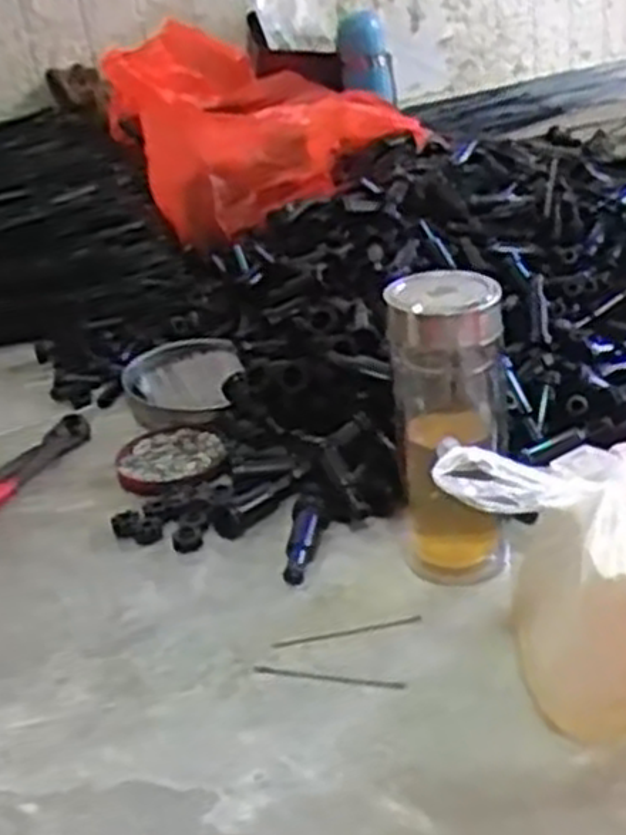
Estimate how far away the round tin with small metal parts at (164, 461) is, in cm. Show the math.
Opposite edges: (115, 475), (223, 441)
True size ≈ 8.3 cm
Size in the image = √((223 - 115)² + (475 - 441)²) = 113 px
Focal length ≈ 1040 px
Distance = focal length · true size / size in the image = 1040 · 8.3 / 113 = 76.4 cm
